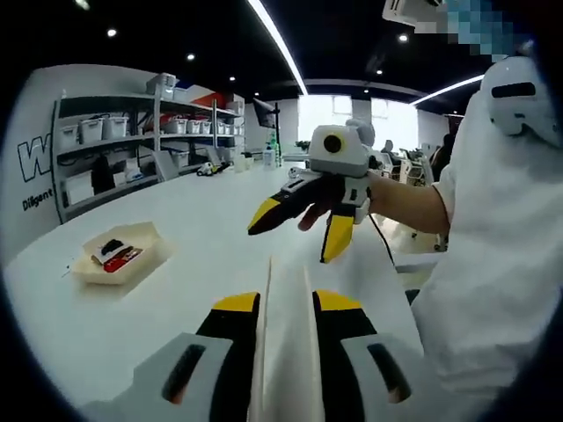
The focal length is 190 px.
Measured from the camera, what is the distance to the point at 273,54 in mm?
2796

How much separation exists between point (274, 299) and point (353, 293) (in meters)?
0.094

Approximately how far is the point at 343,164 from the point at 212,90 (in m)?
4.827

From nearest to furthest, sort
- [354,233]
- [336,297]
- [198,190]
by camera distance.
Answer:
[336,297] < [354,233] < [198,190]

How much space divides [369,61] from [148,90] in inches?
168.19

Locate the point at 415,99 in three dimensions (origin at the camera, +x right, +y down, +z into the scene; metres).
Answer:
(4.015, -3.405, 3.891)

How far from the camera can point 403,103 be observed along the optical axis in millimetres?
4312

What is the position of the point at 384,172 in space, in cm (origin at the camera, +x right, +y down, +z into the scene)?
(279.4, -105.3, 461.0)

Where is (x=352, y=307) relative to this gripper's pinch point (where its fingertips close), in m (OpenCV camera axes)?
(0.038, 0.000, -0.041)

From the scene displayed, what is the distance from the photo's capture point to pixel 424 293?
0.187 m

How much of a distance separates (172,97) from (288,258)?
302.4 centimetres

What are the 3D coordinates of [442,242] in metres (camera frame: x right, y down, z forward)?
(1.694, 0.344, 1.437)

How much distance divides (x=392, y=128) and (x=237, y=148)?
4.665m

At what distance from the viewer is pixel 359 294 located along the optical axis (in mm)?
191

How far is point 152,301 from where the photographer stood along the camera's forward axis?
16.6 cm

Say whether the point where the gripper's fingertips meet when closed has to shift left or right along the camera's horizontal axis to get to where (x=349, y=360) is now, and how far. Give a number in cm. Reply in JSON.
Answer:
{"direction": "right", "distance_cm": 2.4}

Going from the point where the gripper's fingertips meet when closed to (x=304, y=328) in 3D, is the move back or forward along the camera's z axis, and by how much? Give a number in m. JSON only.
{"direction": "forward", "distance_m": 0.030}

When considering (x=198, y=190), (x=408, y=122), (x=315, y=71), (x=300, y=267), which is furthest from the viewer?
(x=408, y=122)

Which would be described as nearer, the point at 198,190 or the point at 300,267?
the point at 300,267

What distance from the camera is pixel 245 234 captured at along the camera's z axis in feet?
1.149

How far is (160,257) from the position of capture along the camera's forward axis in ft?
0.858

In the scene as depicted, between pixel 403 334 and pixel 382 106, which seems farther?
pixel 382 106

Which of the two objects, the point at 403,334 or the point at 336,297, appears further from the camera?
the point at 403,334

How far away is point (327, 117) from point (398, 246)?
4740 millimetres

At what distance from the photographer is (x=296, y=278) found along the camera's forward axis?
230 millimetres

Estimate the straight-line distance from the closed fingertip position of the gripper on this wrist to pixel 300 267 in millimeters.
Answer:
132

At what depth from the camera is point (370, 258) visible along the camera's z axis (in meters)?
0.258
